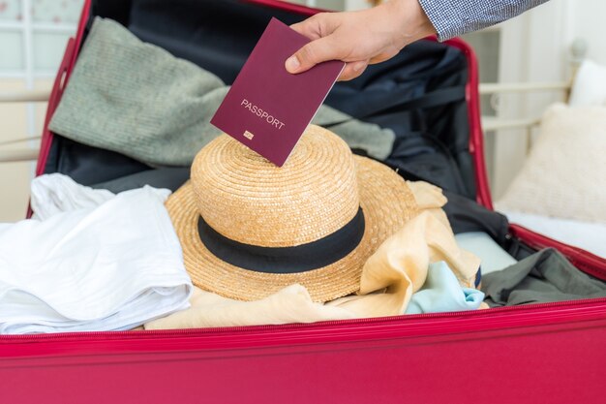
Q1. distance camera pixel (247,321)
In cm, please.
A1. 105.9 cm

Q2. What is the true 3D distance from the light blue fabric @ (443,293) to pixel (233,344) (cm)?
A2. 24.1 cm

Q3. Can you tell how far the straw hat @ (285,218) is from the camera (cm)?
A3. 115.4 cm

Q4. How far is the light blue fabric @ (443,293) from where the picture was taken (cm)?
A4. 110.6 cm

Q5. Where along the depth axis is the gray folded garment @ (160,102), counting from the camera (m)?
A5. 1.475 m

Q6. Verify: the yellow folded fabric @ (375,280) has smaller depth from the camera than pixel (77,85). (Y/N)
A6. Y

